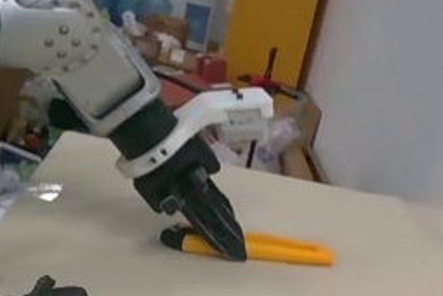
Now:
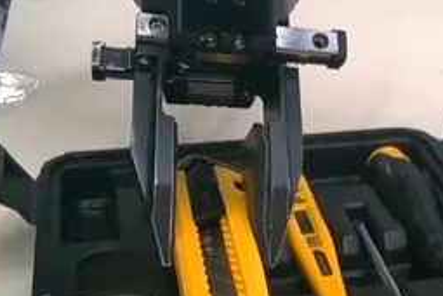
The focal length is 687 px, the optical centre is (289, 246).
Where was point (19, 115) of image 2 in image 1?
out of view
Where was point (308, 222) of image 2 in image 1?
out of view
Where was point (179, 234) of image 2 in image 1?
out of view
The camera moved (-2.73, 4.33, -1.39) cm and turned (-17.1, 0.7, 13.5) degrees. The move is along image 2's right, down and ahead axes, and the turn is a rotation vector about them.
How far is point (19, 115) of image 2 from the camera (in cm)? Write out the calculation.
Same point in image 1: out of view, so can't triangulate
Estimated depth ~ 38.2 cm
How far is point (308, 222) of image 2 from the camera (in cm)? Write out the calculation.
Same point in image 1: out of view, so can't triangulate
Estimated depth ~ 28.1 cm
